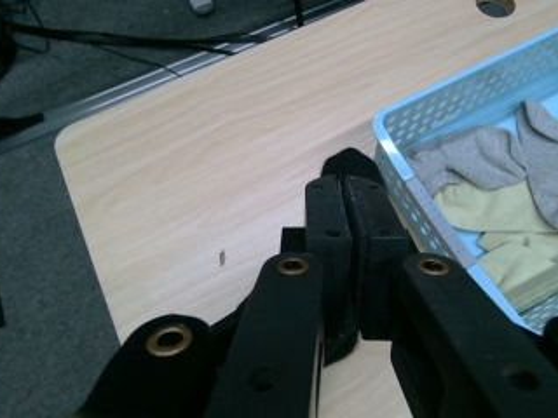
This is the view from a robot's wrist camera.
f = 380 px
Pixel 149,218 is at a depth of 39.2 centimeters.
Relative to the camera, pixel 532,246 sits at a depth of 33.4 centimeters.
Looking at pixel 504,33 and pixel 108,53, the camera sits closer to pixel 504,33.
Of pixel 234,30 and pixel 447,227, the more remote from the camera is pixel 234,30.
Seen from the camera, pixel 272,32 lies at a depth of 129.3 centimeters.
